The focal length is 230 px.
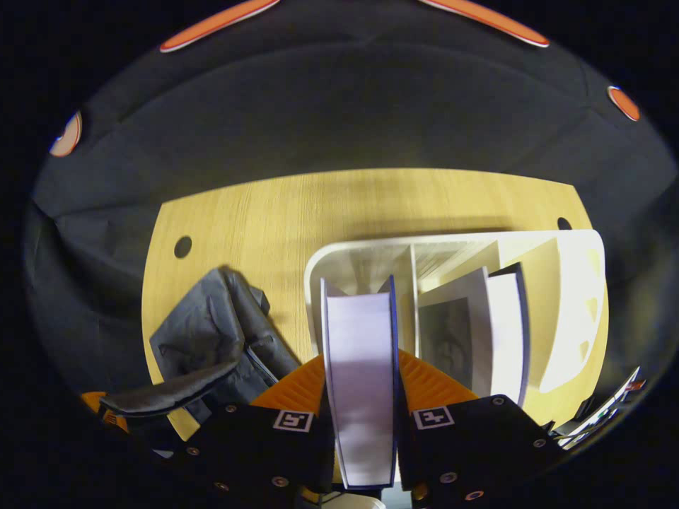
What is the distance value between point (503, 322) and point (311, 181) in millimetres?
406

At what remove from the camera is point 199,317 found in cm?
31.3

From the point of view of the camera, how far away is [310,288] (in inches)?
7.02

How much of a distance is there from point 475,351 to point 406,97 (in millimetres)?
289

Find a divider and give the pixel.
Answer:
[411,283]

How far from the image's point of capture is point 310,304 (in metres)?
0.176

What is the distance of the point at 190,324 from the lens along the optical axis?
1.023 ft

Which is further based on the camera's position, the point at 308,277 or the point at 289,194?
the point at 289,194

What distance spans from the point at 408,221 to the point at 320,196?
168mm

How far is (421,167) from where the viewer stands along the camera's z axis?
0.376 m

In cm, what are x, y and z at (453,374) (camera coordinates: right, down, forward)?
(8.9, 10.8, 13.8)

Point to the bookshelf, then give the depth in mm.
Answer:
(353, 254), 188 mm

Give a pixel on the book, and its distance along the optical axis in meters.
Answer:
[360,382], 0.094 meters

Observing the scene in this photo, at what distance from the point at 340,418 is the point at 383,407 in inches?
0.91

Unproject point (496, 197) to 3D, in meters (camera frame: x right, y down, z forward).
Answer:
(0.313, -0.134, 0.359)

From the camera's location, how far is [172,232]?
44.2 centimetres

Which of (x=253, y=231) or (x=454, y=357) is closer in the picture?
(x=454, y=357)

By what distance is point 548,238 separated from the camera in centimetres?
15.8

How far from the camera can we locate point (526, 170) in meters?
0.315

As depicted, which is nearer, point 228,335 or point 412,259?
point 412,259
